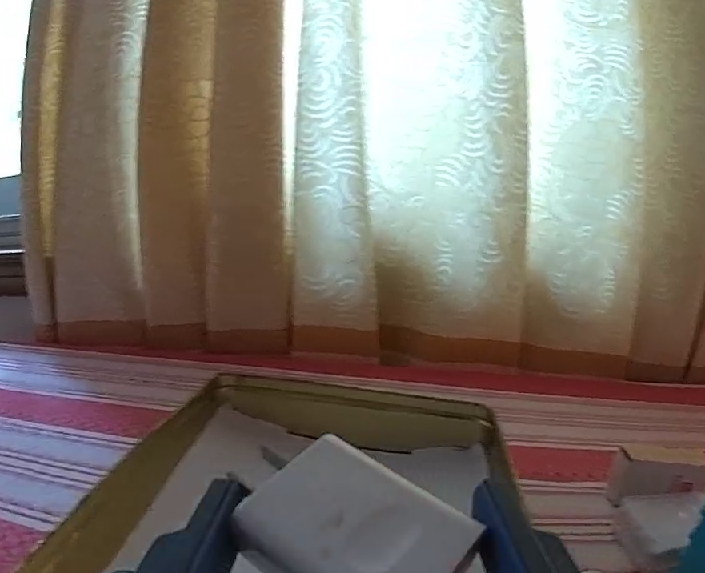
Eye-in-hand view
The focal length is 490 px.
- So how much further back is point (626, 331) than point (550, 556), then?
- Approx. 17.7 in.
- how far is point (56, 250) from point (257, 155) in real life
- Approx. 10.3 in.
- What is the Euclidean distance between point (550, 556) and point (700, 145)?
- Approx. 23.6 in.
